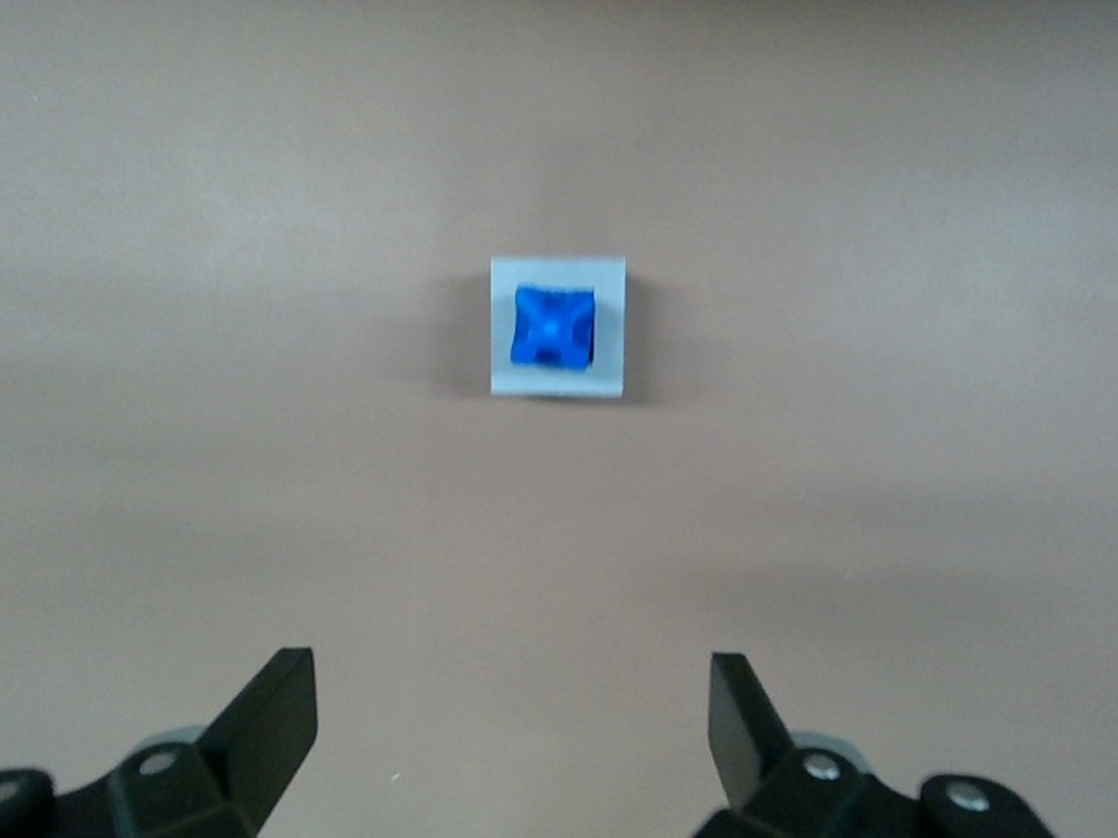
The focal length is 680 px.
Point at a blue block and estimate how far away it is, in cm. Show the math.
Pixel: (552, 336)
Edges: (516, 325), (593, 331)
Apparent span = sqrt((593 - 516)^2 + (331 - 325)^2) = 77 px
Physical span ≈ 5.1 cm
Depth = focal length * physical span / apparent span = 680 * 5.1 / 77 = 45.0 cm
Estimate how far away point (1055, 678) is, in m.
0.554
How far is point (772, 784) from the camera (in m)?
0.093
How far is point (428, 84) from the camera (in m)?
0.508
